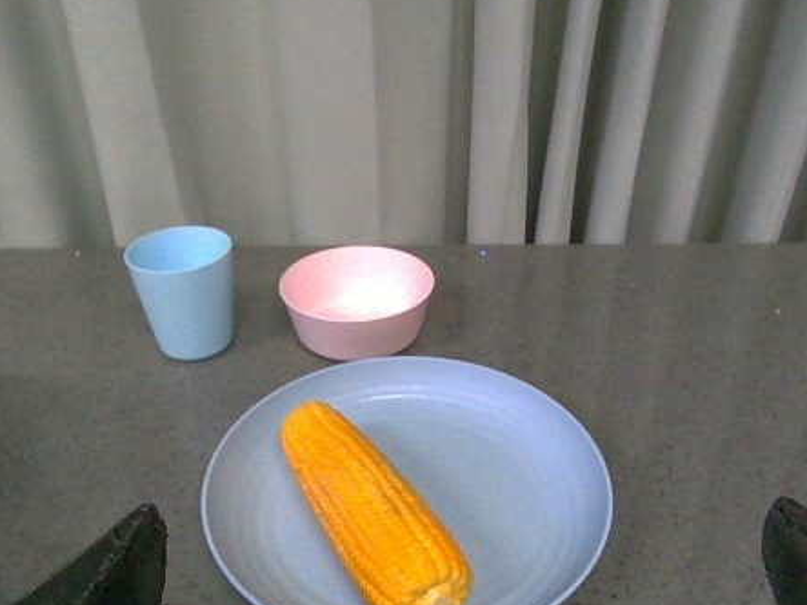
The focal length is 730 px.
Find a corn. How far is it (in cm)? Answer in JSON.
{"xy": [404, 558], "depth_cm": 33.4}
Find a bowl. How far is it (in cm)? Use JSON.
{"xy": [355, 297], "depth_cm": 61.3}
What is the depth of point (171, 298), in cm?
51.6
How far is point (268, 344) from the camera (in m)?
0.58
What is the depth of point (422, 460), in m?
0.45
